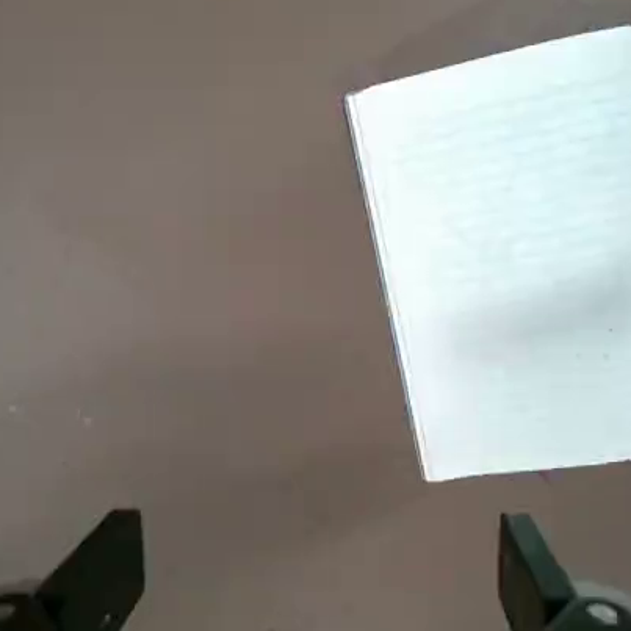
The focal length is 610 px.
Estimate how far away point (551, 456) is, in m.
0.330
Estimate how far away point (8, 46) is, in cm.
31.1
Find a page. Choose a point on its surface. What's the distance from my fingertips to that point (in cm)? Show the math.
Where the fingertips would meet: pixel (324, 520), depth ~ 15.6 cm
Page: pixel (512, 166), depth ~ 29.8 cm
Ahead = object depth - fingertip depth = 29.8 - 15.6 = 14.2 cm
Right of the fingertips ~ 8.5 cm
Down from the fingertips ~ -12.8 cm
Straight-line distance = sqrt(ahead**2 + right**2 + down**2) = sqrt(14.2**2 + 8.5**2 + (-12.8)**2) = 20.9 cm
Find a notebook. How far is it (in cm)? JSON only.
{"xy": [612, 212], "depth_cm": 30.0}
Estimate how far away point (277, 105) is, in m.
0.309
